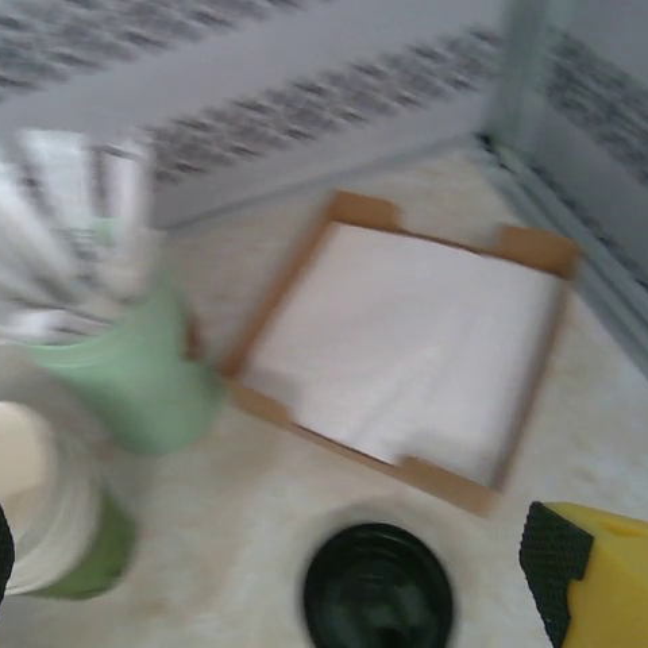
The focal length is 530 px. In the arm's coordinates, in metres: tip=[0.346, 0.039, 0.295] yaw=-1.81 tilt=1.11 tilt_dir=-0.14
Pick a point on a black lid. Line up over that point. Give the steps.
Black lid: at (377, 587)
Where the gripper would land: below the image
Error right in the image: about 0.017 m
Error up in the image: about 0.040 m
Image right, in the arm's axes = (cos(yaw), sin(yaw)) = (cos(-1.81), sin(-1.81)) = (-0.237, -0.972)
Image up, in the arm's axes = (-sin(yaw), cos(yaw)) = (0.972, -0.237)
Move = error right * image right + error up * image up = 0.017 * (-0.237, -0.972) + 0.040 * (0.972, -0.237) = (0.035, -0.026) m
New position = tip + move = (0.346, 0.039) + (0.035, -0.026) = (0.381, 0.013) m
Distance to move = sqrt(0.035^2 + (-0.026)^2) = 0.044 m
Already lined up (within 0.02 m)? 0.044 >= 0.02, so no
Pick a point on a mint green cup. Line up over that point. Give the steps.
Mint green cup: at (154, 397)
Where the gripper would land: below the image
Error right in the image: about -0.116 m
Error up in the image: about 0.154 m
Image right, in the arm's axes = (cos(yaw), sin(yaw)) = (cos(-1.81), sin(-1.81)) = (-0.237, -0.972)
Image up, in the arm's axes = (-sin(yaw), cos(yaw)) = (0.972, -0.237)
Move = error right * image right + error up * image up = -0.116 * (-0.237, -0.972) + 0.154 * (0.972, -0.237) = (0.177, 0.076) m
New position = tip + move = (0.346, 0.039) + (0.177, 0.076) = (0.523, 0.115) m
Distance to move = sqrt(0.177^2 + 0.076^2) = 0.193 m
Already lined up (within 0.02 m)? 0.193 >= 0.02, so no
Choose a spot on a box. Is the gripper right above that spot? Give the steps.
Box: at (542, 250)
Where the gripper would land: below the image
Error right in the image: about 0.178 m
Error up in the image: about 0.272 m
Image right, in the arm's axes = (cos(yaw), sin(yaw)) = (cos(-1.81), sin(-1.81)) = (-0.237, -0.972)
Image up, in the arm's axes = (-sin(yaw), cos(yaw)) = (0.972, -0.237)
Move = error right * image right + error up * image up = 0.178 * (-0.237, -0.972) + 0.272 * (0.972, -0.237) = (0.222, -0.237) m
New position = tip + move = (0.346, 0.039) + (0.222, -0.237) = (0.568, -0.198) m
Distance to move = sqrt(0.222^2 + (-0.237)^2) = 0.325 m
Lined up (within 0.02 m)? 0.325 >= 0.02, so no
